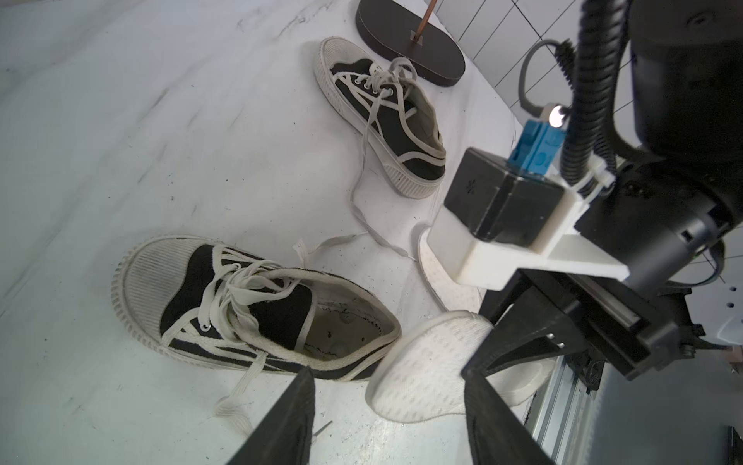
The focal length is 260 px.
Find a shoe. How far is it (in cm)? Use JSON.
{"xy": [380, 100], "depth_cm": 30.3}
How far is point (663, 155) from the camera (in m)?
0.130
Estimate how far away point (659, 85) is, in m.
0.106
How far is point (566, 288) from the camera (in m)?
0.143
